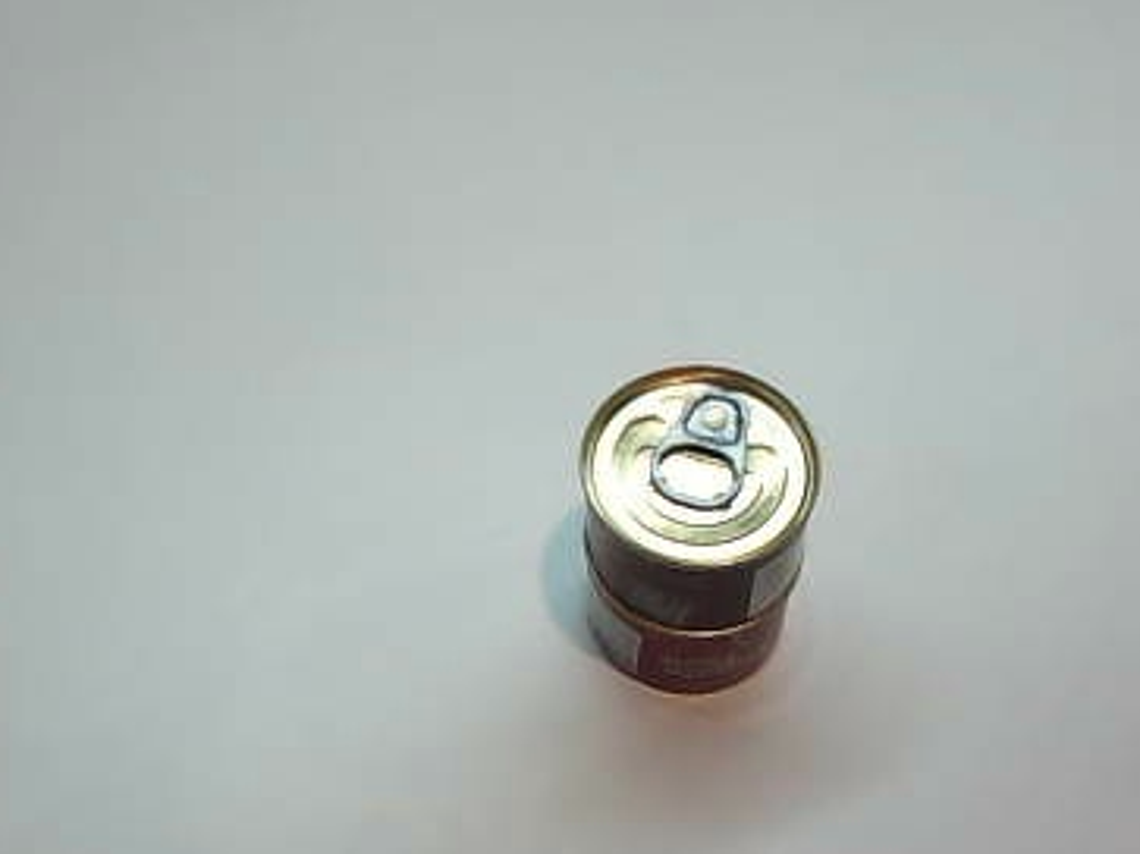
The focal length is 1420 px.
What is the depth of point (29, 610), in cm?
40.0
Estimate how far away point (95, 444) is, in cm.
42.9
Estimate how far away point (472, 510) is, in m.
0.406
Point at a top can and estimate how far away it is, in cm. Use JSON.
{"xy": [701, 466], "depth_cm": 32.6}
